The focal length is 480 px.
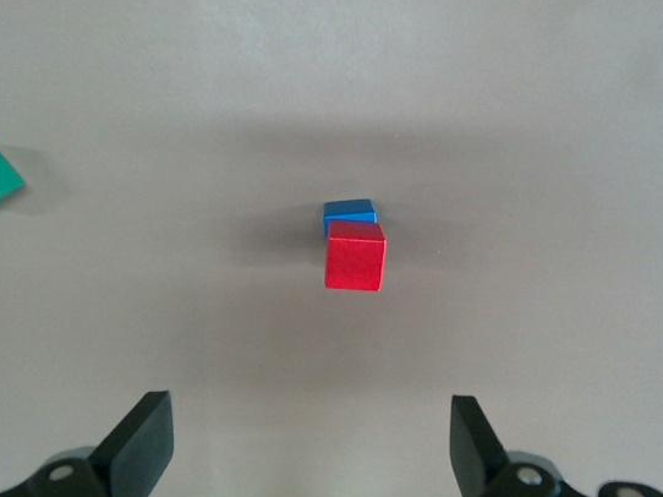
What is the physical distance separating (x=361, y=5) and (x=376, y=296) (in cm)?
29.6

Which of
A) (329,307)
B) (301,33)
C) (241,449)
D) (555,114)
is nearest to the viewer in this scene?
(301,33)

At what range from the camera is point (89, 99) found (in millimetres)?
449

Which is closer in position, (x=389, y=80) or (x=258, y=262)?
(x=389, y=80)

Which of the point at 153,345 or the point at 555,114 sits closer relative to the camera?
the point at 555,114

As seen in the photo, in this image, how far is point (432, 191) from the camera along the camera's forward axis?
48.6cm

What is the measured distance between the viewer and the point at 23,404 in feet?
1.87

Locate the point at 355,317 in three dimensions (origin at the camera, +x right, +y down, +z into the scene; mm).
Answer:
(27, 78, 537)

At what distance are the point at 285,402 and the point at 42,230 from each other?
0.33 metres

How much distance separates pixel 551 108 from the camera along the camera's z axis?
1.500 feet

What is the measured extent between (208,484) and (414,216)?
43.3 centimetres

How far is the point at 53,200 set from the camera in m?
0.48

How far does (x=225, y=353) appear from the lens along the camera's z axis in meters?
0.55

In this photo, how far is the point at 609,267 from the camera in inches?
20.48

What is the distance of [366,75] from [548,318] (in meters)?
0.34

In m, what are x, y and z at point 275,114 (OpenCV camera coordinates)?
(-0.054, -0.130, 0.456)

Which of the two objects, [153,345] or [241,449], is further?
[241,449]

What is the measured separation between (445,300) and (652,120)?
28.2 centimetres

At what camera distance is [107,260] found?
50.7cm

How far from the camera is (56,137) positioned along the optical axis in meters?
0.46

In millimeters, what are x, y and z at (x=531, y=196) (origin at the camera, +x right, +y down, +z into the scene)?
(211, -55, 489)

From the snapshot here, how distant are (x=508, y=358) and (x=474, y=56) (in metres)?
0.34

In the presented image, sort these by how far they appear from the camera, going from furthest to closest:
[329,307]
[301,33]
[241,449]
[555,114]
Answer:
[241,449] > [329,307] > [555,114] > [301,33]
